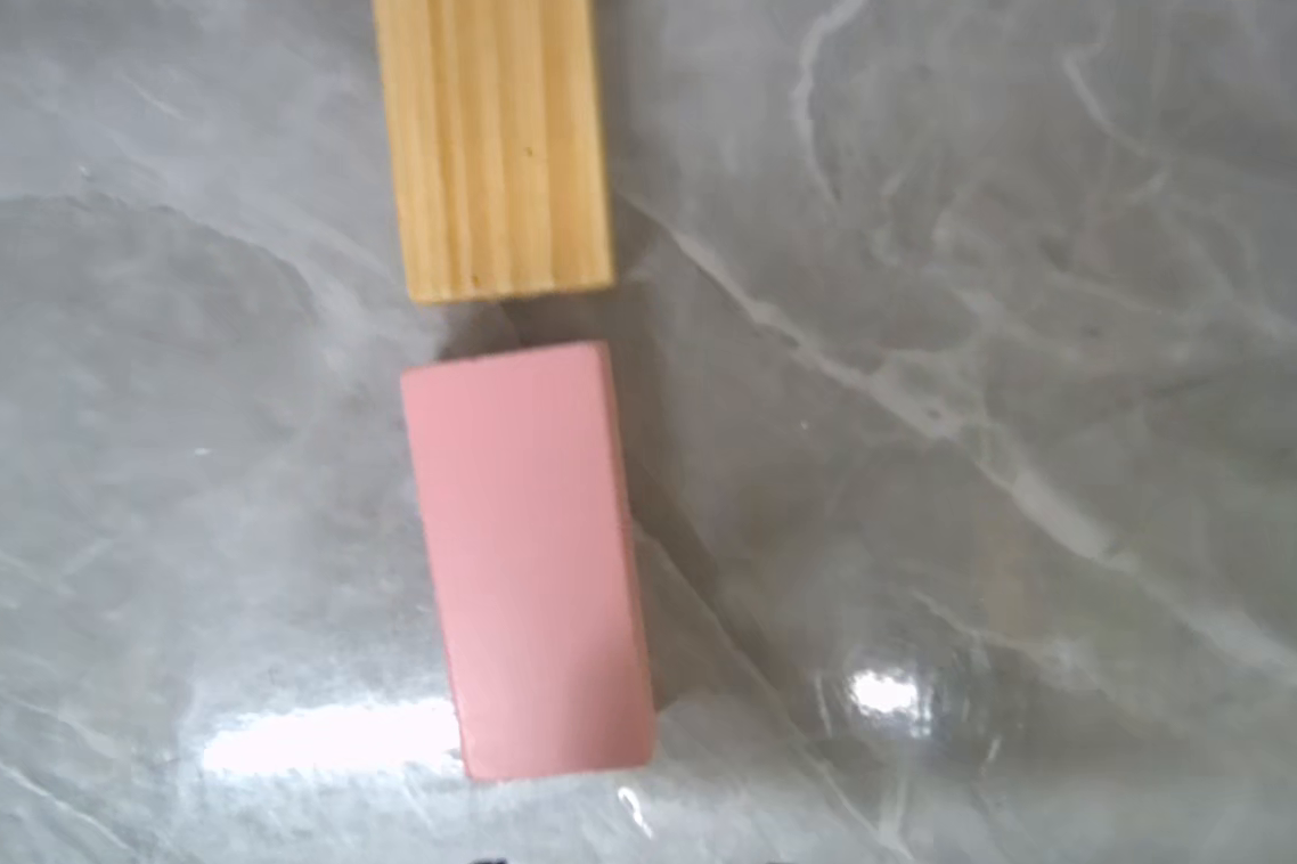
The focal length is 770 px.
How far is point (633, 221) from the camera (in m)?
0.12
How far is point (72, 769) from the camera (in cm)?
14.0
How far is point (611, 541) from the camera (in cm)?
11.2
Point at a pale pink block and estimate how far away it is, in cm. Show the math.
Pixel: (529, 562)
Endpoints: (502, 354), (559, 774)
Size in pixels = √((559 − 502)² + (774 − 354)²) = 424 px
Physical size ≈ 6.0 cm
Depth = focal length × physical size ÷ size in pixels = 770 × 6.0 ÷ 424 = 10.9 cm
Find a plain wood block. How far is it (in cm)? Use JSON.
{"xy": [491, 46], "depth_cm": 10.3}
